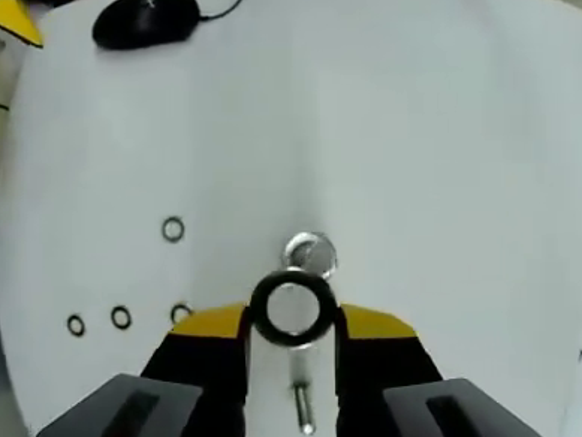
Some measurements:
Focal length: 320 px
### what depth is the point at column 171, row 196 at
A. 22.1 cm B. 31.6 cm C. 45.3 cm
A. 22.1 cm

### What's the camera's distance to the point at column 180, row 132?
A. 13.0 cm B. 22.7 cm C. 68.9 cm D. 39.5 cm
B. 22.7 cm

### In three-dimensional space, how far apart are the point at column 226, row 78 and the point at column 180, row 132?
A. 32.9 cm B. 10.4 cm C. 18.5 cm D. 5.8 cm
D. 5.8 cm

